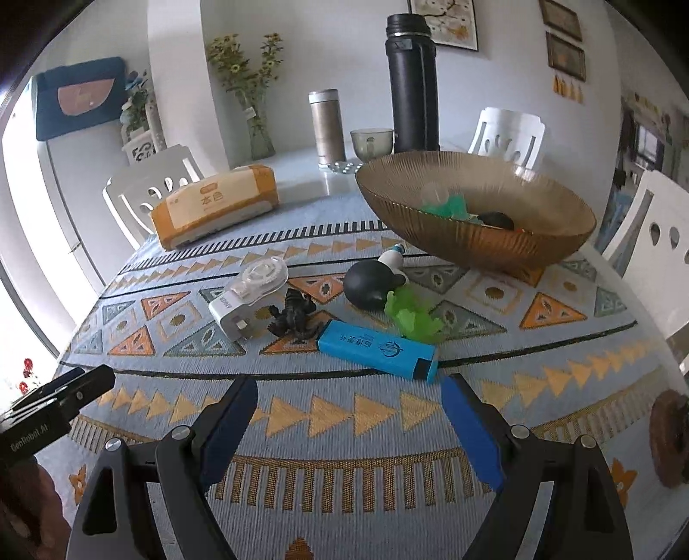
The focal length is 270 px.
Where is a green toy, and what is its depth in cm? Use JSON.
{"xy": [412, 318], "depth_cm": 16.7}
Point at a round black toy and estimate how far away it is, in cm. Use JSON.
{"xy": [369, 281], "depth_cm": 18.5}
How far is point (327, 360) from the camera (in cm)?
17.5
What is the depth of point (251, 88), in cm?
65.3
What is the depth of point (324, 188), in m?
0.434
